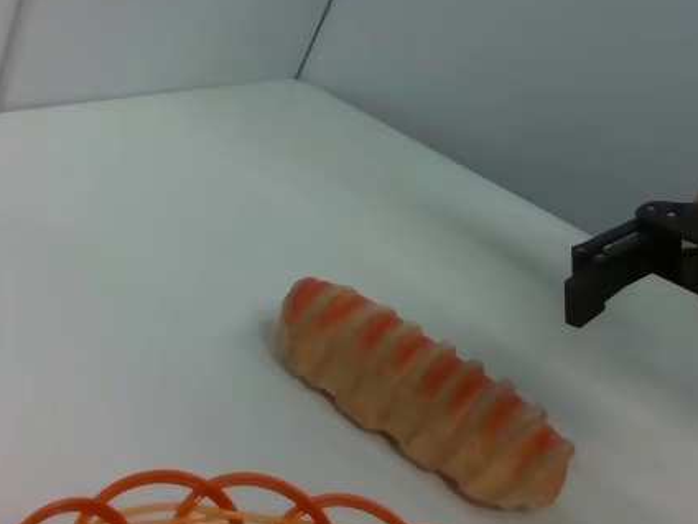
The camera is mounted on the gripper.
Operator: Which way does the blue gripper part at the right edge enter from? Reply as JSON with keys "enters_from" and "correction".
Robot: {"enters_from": "right", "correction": "the gripper part is black, not blue"}
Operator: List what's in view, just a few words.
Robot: Ridged tan-and-orange object, orange looped item, black gripper part, white surface, pale walls.
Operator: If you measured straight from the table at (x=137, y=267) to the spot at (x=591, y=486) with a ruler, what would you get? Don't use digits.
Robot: Two hundred forty-five millimetres.
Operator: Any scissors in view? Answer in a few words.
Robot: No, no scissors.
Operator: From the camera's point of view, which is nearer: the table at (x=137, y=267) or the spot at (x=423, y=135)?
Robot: The table at (x=137, y=267).
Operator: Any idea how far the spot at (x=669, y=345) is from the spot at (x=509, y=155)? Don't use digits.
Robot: Two hundred sixty-eight millimetres.
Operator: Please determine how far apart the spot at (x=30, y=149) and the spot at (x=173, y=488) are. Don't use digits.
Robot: Two hundred seventy-five millimetres.
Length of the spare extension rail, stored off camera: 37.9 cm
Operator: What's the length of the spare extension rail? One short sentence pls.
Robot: The spare extension rail is 37.9 cm long.
